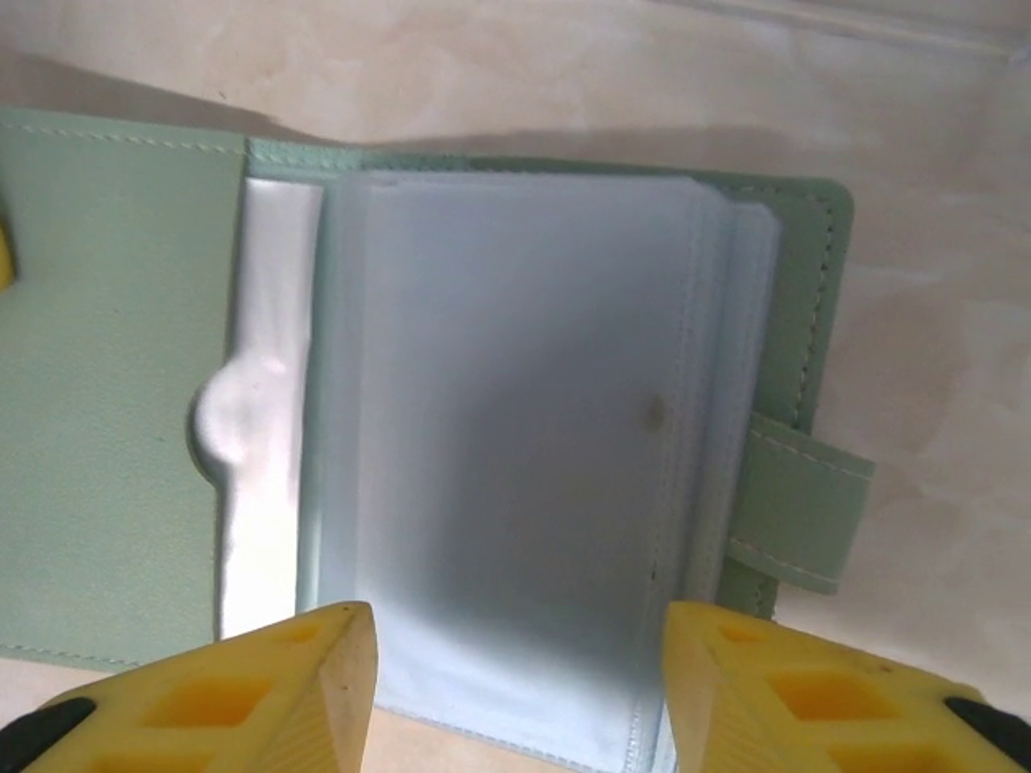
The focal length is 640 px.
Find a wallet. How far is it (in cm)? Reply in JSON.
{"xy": [227, 305], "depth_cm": 11.9}
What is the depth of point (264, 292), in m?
0.118
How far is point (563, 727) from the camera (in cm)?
11.2
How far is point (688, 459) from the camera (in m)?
0.098
